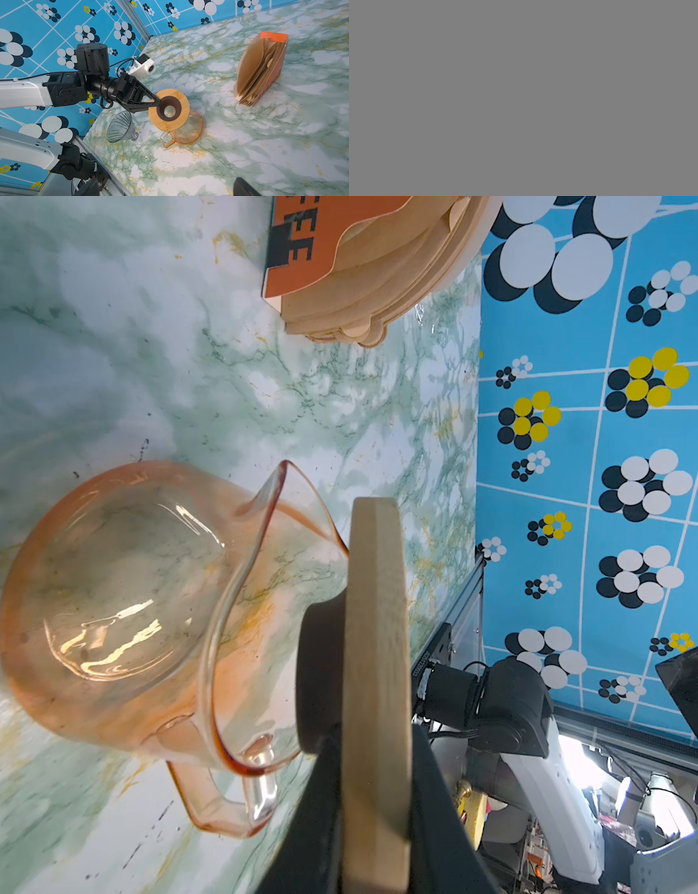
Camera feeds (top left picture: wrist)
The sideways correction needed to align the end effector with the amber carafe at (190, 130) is 7.8 cm right.
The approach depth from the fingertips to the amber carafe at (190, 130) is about 27.6 cm.
